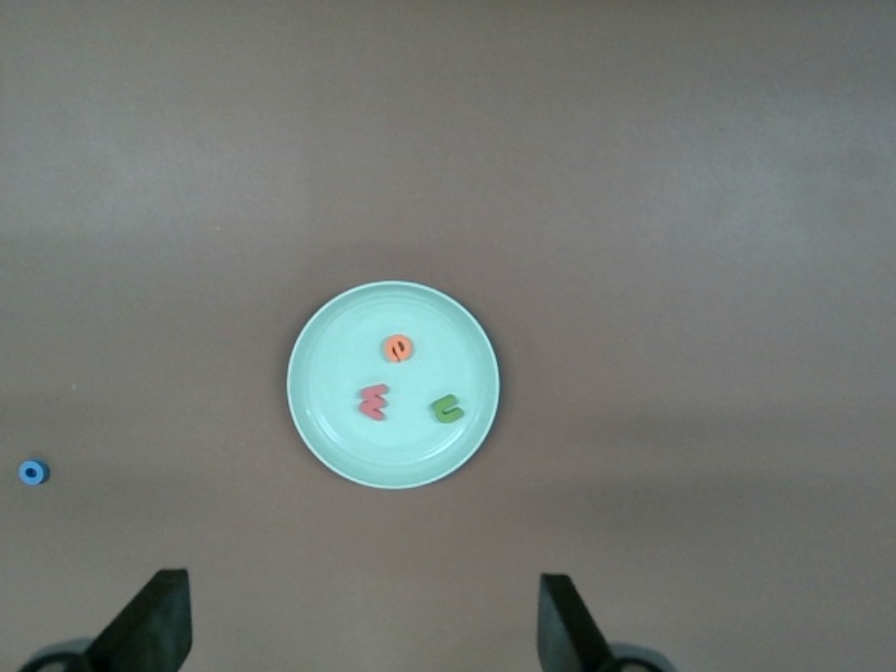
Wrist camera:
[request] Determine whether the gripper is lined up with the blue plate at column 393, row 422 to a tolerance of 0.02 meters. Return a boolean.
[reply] False
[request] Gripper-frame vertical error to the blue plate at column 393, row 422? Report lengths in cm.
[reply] It's 3.9 centimeters down in the gripper's frame.
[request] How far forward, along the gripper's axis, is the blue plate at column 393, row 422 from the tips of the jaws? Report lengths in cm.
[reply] Still 41.6 centimeters.
